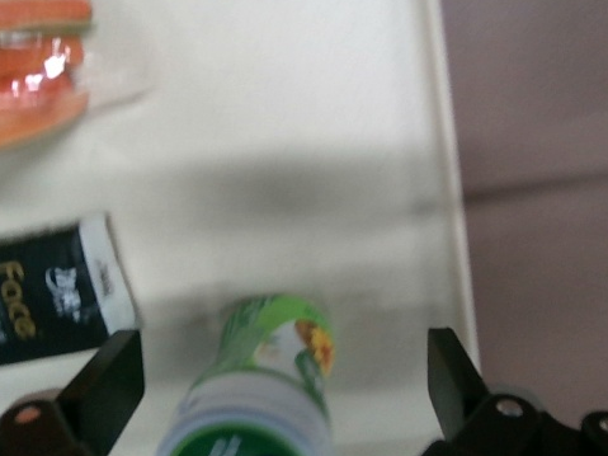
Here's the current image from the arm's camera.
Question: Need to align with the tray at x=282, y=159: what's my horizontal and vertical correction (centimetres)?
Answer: 0.7 centimetres to the left, 4.8 centimetres up

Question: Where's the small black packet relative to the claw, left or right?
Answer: left

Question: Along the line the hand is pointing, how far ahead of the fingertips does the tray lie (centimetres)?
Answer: 6.3 centimetres

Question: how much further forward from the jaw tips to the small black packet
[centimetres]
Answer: 4.2 centimetres

